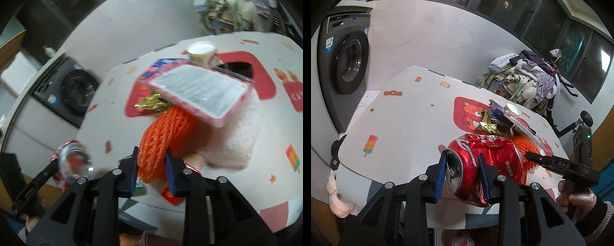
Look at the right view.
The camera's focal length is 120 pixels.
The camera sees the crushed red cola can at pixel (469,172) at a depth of 0.096 m.
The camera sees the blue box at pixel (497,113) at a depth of 0.337 m.
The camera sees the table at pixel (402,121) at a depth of 0.261 m.
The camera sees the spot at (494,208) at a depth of 0.195 m.
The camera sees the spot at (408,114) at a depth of 0.283 m.
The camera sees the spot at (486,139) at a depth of 0.146 m.
